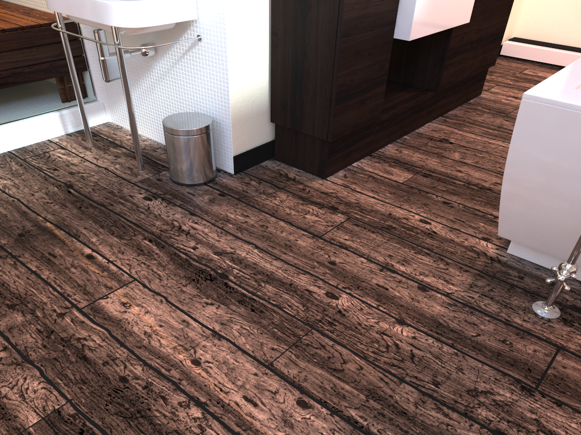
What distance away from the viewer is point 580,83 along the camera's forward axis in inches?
58.8

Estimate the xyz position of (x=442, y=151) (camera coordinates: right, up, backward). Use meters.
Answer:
(0.81, 0.46, -2.69)

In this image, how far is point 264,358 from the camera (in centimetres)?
145

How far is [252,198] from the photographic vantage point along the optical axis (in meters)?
2.21

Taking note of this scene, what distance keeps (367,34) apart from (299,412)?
61.2 inches

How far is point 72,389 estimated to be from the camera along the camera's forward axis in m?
1.35

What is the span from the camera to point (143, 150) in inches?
102

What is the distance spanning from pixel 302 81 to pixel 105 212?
3.30 feet

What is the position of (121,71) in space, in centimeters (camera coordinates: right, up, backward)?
(-68, 67, -203)

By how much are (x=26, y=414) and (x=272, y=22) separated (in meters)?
1.73

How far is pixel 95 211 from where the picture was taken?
2.08m

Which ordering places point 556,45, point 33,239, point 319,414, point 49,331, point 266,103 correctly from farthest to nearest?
1. point 556,45
2. point 266,103
3. point 33,239
4. point 49,331
5. point 319,414

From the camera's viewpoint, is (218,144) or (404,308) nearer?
(404,308)

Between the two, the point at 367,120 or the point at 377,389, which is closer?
the point at 377,389

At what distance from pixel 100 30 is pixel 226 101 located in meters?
0.59

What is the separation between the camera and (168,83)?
2.40 meters

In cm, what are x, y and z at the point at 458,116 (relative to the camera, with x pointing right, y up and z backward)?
(105, 76, -315)

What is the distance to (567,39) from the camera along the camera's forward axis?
4.26 m

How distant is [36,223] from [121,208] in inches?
12.8

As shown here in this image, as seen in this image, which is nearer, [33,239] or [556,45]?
[33,239]

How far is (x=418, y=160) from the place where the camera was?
259 centimetres

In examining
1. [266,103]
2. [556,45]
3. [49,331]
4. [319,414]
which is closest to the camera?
[319,414]

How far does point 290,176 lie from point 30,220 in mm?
1132
